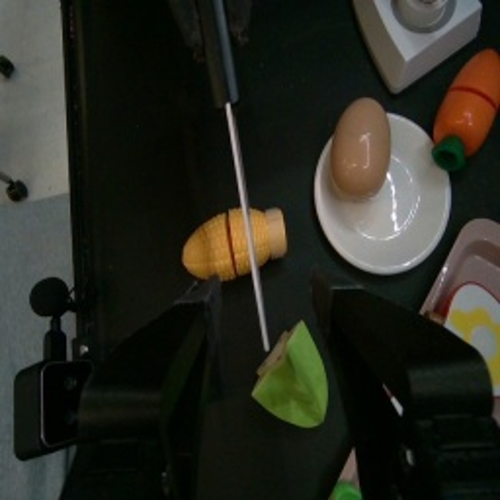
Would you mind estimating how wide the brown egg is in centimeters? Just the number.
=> 4.0
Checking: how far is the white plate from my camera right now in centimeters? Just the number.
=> 23.7
